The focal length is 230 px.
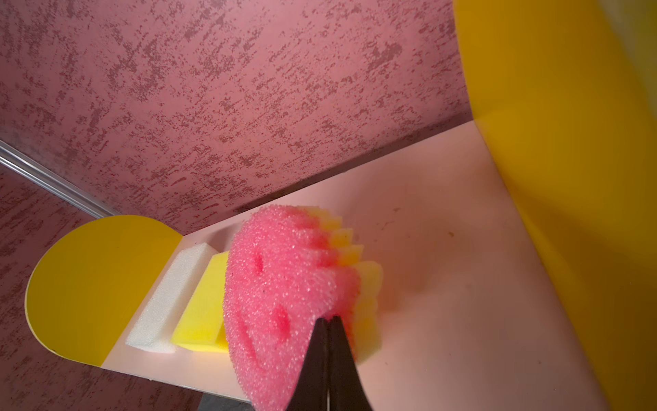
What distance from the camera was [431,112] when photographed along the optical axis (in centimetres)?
31.0

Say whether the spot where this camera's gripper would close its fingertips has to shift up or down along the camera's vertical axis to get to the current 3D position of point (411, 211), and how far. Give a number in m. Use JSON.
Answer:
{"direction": "up", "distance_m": 0.042}

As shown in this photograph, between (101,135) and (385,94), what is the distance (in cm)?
54.1

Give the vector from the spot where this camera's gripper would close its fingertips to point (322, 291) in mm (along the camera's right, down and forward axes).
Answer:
(1, -16, -2)

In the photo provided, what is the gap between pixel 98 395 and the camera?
59.0cm

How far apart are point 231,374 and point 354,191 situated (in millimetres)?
180

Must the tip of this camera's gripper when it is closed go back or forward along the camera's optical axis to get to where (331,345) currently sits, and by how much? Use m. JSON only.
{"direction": "back", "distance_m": 0.018}

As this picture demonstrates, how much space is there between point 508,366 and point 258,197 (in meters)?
0.463

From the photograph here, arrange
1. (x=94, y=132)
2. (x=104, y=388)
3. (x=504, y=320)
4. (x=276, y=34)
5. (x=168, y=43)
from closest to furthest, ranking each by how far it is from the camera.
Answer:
(x=504, y=320) → (x=276, y=34) → (x=168, y=43) → (x=94, y=132) → (x=104, y=388)

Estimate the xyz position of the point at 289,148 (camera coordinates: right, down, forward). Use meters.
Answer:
(-0.059, -0.081, 0.391)

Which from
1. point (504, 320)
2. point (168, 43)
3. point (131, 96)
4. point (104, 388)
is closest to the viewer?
point (504, 320)

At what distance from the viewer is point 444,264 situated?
0.465ft

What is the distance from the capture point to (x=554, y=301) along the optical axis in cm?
10.5

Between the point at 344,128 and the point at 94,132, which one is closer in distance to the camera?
the point at 344,128

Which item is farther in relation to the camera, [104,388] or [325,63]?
[104,388]

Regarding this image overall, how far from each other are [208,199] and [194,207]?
68mm

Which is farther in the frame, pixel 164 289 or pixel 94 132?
pixel 94 132

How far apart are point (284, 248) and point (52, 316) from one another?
386 millimetres

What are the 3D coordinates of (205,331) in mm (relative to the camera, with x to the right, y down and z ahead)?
(-99, 102, 192)

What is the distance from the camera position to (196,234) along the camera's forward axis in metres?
0.411

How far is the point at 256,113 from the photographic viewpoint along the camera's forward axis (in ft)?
1.158

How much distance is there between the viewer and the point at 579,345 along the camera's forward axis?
0.306ft

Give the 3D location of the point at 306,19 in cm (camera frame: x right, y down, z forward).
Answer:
(-2.0, -19.0, 25.9)

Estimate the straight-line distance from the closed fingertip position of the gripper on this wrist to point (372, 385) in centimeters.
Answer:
6.0

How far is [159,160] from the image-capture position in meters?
0.474

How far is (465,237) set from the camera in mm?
145

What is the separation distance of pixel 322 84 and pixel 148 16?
0.738ft
